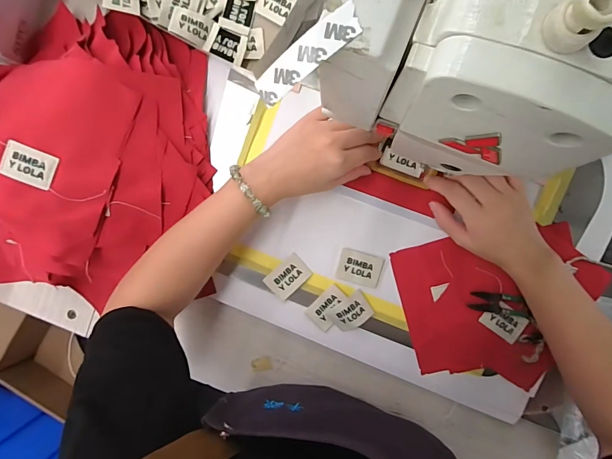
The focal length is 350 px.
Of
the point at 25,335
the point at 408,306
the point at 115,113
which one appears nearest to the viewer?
the point at 115,113

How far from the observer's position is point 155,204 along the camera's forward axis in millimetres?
395

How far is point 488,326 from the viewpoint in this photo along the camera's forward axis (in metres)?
0.40

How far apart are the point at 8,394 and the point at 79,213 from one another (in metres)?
0.54

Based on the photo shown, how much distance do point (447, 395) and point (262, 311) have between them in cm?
25.1

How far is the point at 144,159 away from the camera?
38.6 centimetres

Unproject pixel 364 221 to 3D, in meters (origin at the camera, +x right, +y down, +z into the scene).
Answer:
(0.067, -0.009, 0.403)

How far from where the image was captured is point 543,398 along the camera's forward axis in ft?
1.34

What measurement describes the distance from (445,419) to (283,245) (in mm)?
298

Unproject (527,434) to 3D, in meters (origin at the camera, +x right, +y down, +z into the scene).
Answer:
(0.270, 0.250, 0.420)

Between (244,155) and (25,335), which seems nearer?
(244,155)

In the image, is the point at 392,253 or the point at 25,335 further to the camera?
the point at 25,335

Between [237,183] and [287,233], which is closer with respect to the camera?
[237,183]

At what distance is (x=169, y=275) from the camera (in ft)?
1.10

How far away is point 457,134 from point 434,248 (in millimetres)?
226

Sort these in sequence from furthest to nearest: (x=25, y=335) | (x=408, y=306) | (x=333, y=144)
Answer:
(x=25, y=335) > (x=408, y=306) > (x=333, y=144)

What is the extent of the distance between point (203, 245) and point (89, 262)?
0.16 m

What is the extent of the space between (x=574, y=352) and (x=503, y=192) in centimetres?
17.4

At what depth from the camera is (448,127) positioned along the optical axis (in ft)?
0.66

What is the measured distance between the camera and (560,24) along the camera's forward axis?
0.14 metres

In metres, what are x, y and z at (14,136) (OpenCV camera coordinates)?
(-0.289, -0.092, 0.352)

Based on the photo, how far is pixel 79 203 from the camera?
367 mm

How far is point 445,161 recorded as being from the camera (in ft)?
0.98
